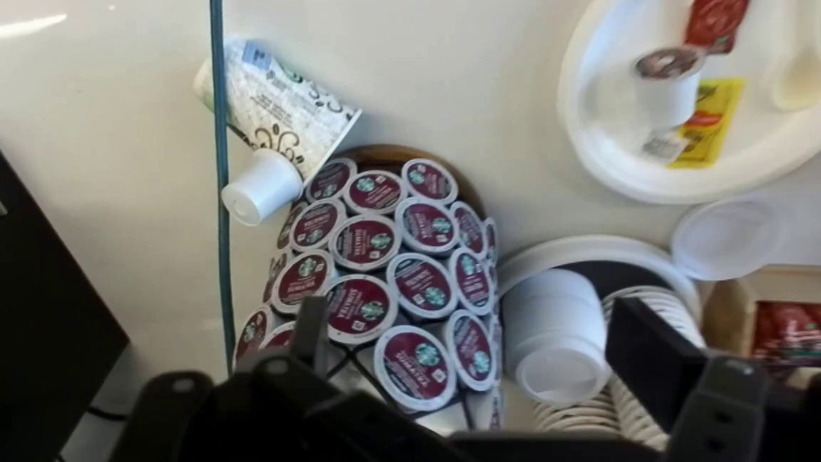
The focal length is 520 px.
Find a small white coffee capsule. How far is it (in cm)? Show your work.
Pixel: (261, 187)
Edges: (237, 219), (288, 161)
Apparent size = √((288 − 237)² + (219 − 161)²) = 77 px
Real size ≈ 5.8 cm
Depth = focal length × real size ÷ apparent size = 520 × 5.8 ÷ 77 = 39.2 cm
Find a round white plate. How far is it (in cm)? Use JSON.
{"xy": [579, 114], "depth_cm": 42.3}
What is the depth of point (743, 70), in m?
0.400
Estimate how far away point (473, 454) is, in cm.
9.1
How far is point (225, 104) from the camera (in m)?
0.389
